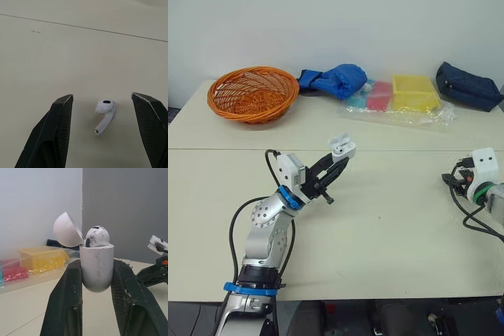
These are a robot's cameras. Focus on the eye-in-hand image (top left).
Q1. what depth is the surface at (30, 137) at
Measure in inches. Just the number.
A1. 2.5

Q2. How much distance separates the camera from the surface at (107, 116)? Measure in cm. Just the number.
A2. 10.3

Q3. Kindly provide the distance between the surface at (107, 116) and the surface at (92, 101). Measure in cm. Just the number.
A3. 1.8

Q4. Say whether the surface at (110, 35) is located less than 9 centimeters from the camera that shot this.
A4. no

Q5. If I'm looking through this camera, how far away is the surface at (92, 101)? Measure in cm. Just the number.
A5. 11.2

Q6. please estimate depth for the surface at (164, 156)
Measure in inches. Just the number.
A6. 2.4

